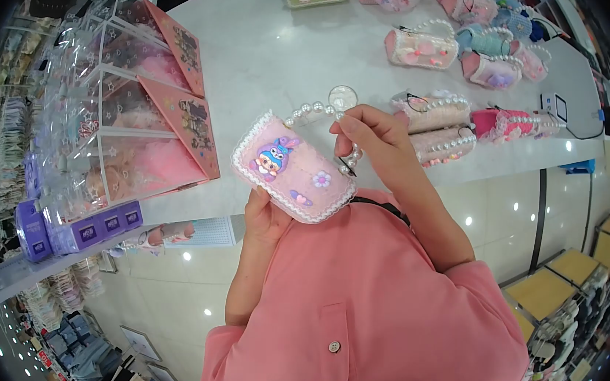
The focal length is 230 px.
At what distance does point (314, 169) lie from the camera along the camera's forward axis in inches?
10.42

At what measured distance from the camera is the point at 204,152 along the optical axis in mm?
438

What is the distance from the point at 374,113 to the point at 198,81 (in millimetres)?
436

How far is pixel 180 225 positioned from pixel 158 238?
0.16 meters

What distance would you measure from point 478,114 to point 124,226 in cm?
94.6

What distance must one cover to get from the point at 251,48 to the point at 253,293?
54.6 centimetres

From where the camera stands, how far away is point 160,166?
0.32m

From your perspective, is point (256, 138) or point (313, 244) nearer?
point (256, 138)

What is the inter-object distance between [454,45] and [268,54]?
1.404 feet

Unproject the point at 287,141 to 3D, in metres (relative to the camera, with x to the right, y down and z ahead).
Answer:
(-0.019, -0.053, 0.240)

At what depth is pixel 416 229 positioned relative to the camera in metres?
0.30

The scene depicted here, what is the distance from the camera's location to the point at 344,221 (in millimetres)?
323

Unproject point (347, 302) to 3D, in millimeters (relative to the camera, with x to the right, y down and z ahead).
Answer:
(44, 115, 210)

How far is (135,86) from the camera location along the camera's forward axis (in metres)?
0.26

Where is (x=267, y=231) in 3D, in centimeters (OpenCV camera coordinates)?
(-5.9, 6.5, 35.2)

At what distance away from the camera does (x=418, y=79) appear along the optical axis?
1.416 ft

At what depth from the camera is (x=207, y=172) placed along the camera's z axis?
44.6cm

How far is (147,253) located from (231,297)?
6.270ft

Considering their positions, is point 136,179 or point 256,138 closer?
point 256,138

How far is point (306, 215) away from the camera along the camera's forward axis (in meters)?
0.30
